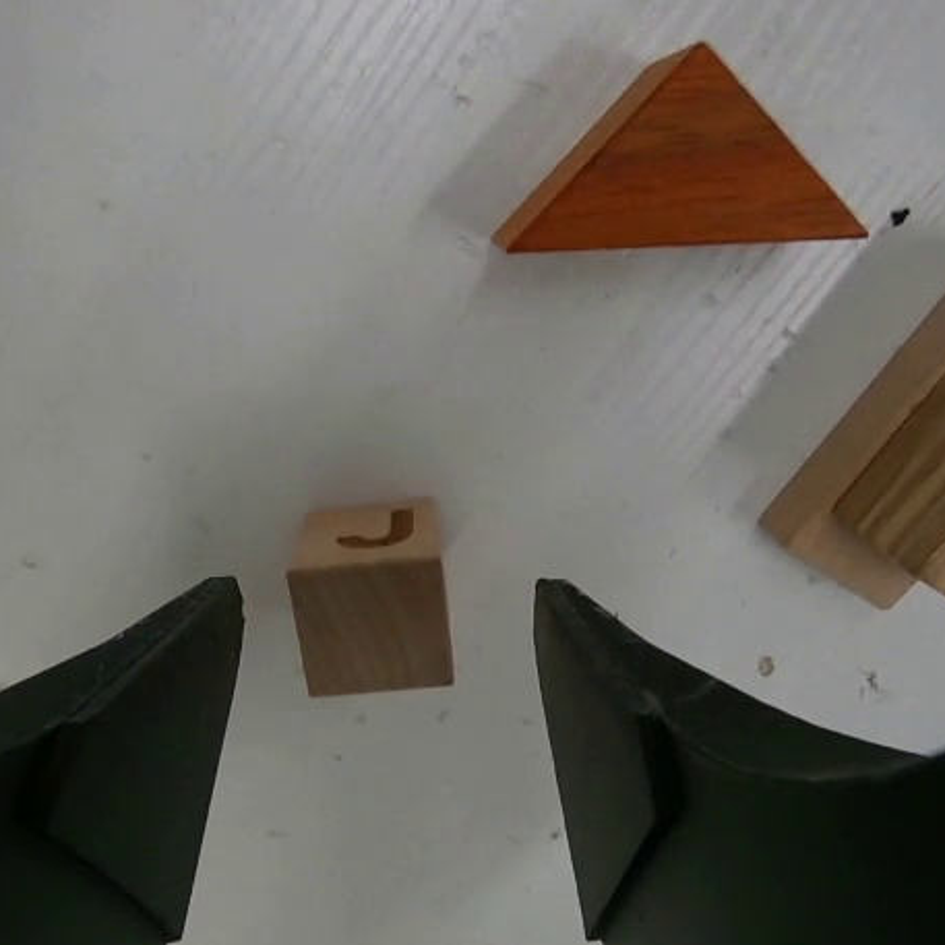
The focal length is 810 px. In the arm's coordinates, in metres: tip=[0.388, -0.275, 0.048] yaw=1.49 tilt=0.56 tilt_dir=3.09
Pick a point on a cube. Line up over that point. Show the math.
Cube: pixel (369, 569)
Where the gripper would land: (382, 590)
Error right in the picture ≈ -0.002 m
Error up in the picture ≈ 0.005 m
Picture right, in the arm's axes = (cos(yaw), sin(yaw)) = (cos(1.49), sin(1.49)) = (0.081, 0.997)
Picture up, in the arm's axes = (-sin(yaw), cos(yaw)) = (-0.997, 0.081)
Move = error right × picture right + error up × picture up = -0.002 × (0.081, 0.997) + 0.005 × (-0.997, 0.081) = (-0.005, -0.002) m
Goal = tip + move = (0.388, -0.275) + (-0.005, -0.002) = (0.383, -0.277) m
Length of the move = √((-0.005)² + (-0.002)²) = 0.005 m
Lined up before the move (within 0.02 m)? 0.005 < 0.02, so yes
